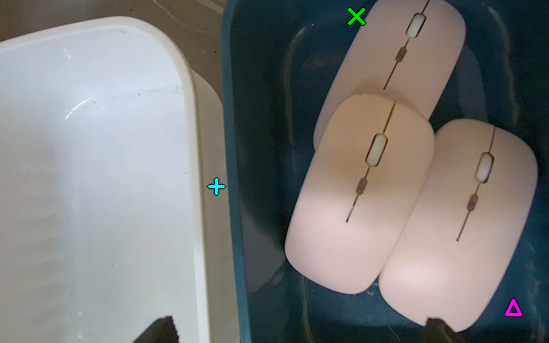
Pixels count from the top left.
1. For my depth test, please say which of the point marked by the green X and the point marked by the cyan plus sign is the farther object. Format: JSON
{"value": "point marked by the green X"}
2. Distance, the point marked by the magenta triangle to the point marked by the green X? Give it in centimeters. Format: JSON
{"value_cm": 18.3}
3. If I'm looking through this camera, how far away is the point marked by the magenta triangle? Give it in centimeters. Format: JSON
{"value_cm": 17.1}
